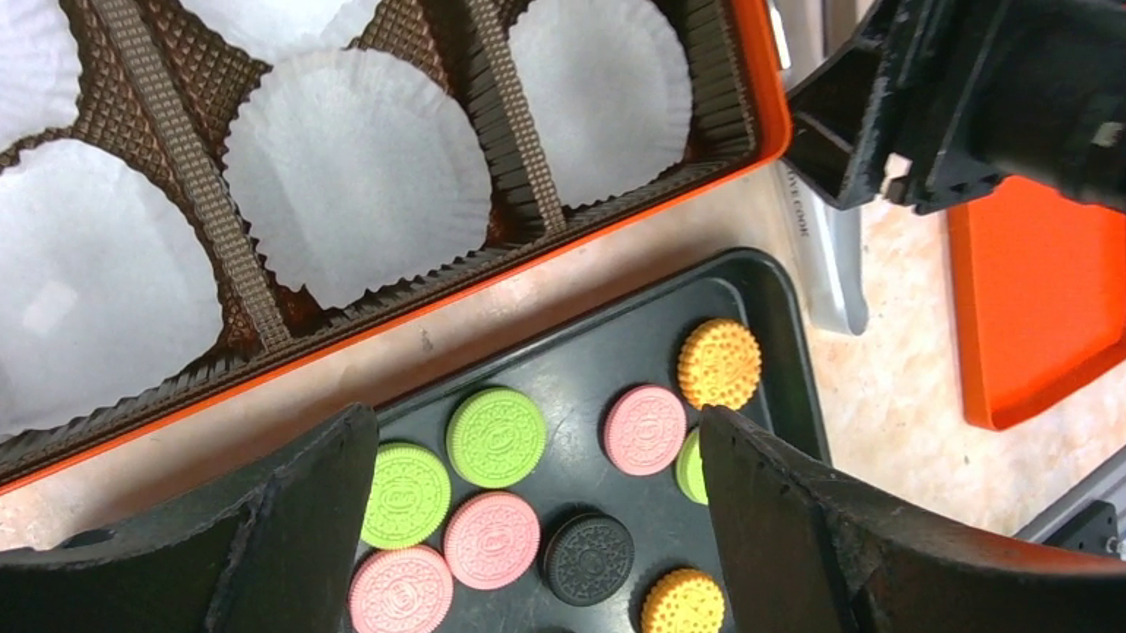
Toward the orange cookie located at column 720, row 354, the black cookie located at column 587, row 559 must move in the image in this vertical direction: up.
In image terms, the vertical direction the black tray located at column 613, row 350 must move to reach the black cookie located at column 587, row 559 is down.
